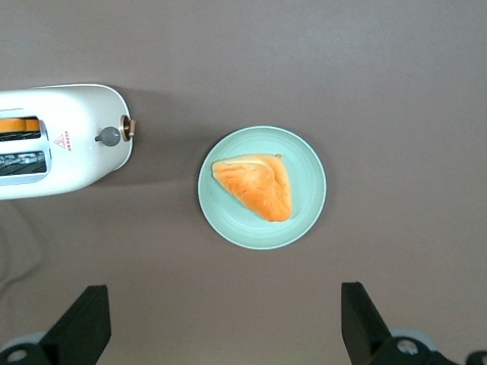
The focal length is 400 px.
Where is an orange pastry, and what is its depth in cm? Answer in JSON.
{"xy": [254, 185], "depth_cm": 59.3}
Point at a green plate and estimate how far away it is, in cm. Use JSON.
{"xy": [310, 195], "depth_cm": 63.1}
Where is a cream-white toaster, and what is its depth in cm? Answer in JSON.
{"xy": [76, 167], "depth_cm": 46.7}
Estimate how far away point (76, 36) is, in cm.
59.8
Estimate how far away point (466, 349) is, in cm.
68.5
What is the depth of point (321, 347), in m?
0.683
